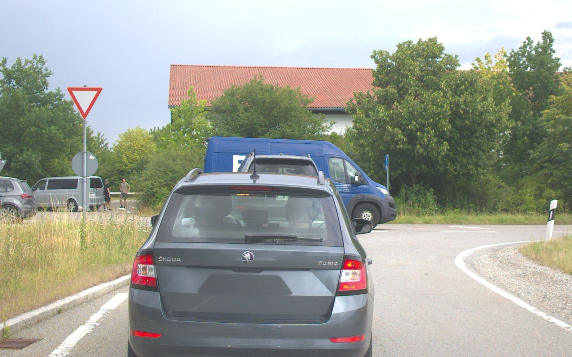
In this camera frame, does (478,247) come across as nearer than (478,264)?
No

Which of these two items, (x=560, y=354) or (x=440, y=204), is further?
(x=440, y=204)

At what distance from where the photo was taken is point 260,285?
6117 mm

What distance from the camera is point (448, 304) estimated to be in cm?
1200

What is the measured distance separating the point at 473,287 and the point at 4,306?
6.74 metres

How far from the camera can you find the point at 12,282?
36.9ft

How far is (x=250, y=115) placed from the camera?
170 feet

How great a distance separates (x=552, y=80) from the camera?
53059 millimetres

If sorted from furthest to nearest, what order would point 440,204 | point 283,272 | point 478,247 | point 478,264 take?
1. point 440,204
2. point 478,247
3. point 478,264
4. point 283,272

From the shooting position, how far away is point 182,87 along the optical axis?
2608 inches

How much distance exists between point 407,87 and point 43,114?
23581 mm

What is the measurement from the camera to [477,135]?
46.6 m

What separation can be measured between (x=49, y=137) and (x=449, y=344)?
57.2 meters

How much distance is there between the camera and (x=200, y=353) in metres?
5.96

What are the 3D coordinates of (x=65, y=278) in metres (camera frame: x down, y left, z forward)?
(1.20, 2.54, 11.82)

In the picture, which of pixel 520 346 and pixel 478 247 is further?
pixel 478 247

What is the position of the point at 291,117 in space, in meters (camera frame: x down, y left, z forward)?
(-2.95, -0.36, 52.78)

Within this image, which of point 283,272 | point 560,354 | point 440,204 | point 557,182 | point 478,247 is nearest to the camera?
point 283,272

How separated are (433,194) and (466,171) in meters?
1.79

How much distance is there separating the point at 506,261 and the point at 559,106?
37134 mm

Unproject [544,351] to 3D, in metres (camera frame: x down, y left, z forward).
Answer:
(1.52, -2.26, 8.86)

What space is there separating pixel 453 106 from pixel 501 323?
3516 cm

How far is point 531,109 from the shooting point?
175 feet
